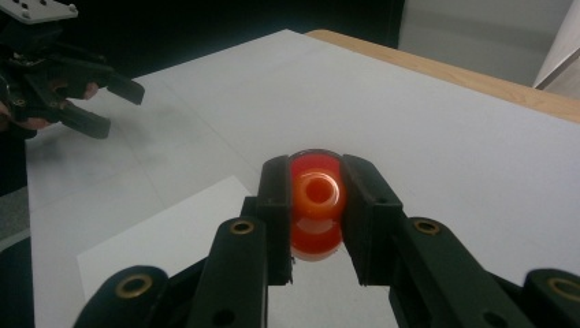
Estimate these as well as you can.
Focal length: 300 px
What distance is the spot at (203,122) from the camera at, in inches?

15.1 inches

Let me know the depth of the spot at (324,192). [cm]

9.4 centimetres

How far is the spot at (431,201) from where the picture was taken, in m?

0.254 metres

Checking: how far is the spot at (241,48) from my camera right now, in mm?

570 millimetres

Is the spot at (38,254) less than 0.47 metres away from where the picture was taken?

yes

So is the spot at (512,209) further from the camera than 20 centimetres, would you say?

yes

